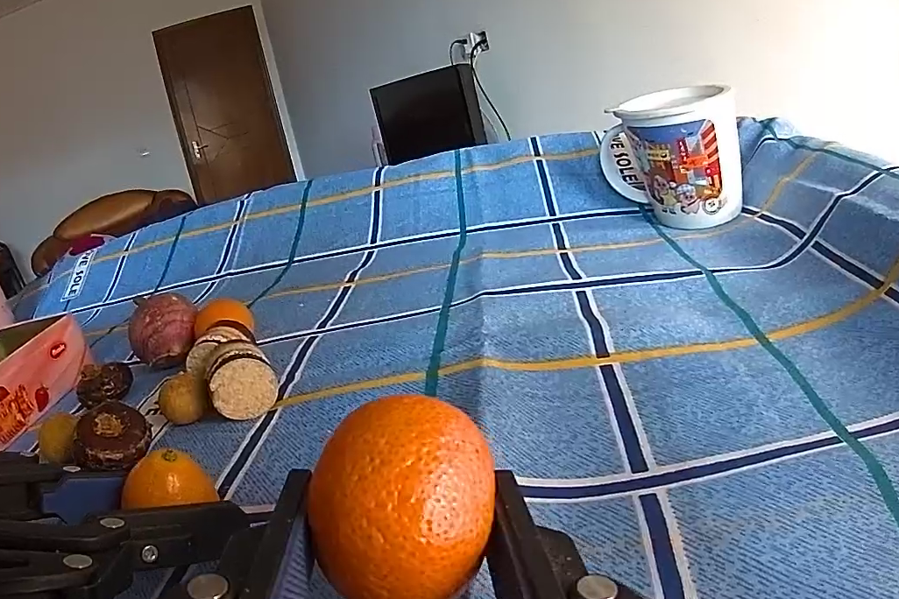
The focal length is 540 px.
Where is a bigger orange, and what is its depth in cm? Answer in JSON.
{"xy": [401, 491], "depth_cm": 9.2}
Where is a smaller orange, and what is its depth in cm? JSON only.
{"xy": [168, 475], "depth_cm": 15.3}
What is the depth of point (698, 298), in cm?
25.0
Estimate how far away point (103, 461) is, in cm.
21.1
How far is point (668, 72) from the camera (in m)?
1.028
